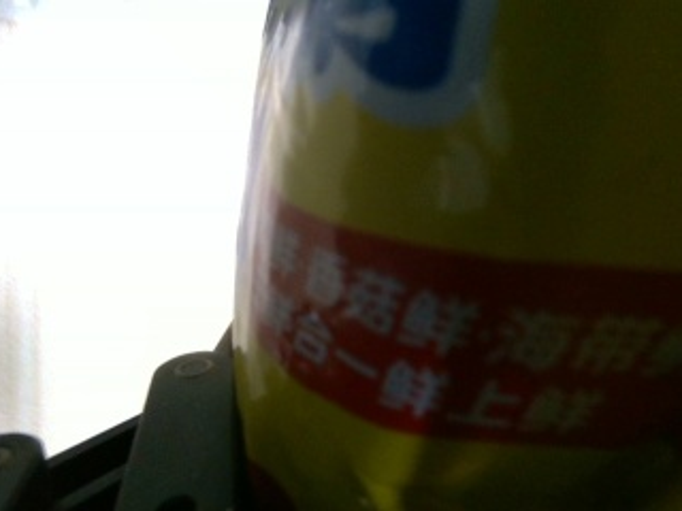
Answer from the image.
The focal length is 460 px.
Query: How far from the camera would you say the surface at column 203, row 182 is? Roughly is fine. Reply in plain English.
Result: The estimated depth of the surface at column 203, row 182 from the camera is 0.23 m.
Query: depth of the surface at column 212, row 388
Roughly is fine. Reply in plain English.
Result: The surface at column 212, row 388 is at a depth of 0.08 m.
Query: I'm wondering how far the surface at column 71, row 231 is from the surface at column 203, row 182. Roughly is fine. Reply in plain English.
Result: A straight line from the surface at column 203, row 182 to the surface at column 71, row 231 would be 0.08 m long.
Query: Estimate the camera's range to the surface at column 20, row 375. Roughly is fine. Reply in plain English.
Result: Along the camera's viewing axis, the surface at column 20, row 375 is 0.15 m out.
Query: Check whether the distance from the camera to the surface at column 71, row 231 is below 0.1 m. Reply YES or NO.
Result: NO.
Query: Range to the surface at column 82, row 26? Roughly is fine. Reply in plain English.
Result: In this image, the depth of the surface at column 82, row 26 is roughly 0.17 m.
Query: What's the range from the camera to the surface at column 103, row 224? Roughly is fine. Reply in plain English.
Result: From the lens, the surface at column 103, row 224 is about 0.18 m away.
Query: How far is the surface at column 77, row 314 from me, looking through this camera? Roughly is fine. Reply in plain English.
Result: From where the picture was taken, the surface at column 77, row 314 is about 0.17 m away.
